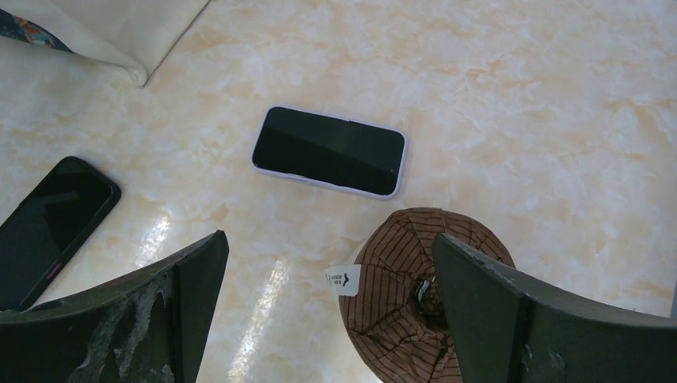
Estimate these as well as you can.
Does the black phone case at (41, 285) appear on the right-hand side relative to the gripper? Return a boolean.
False

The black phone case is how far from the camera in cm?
Approximately 32.8 centimeters

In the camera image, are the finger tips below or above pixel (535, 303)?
Above

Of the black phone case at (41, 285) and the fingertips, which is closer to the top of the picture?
The fingertips

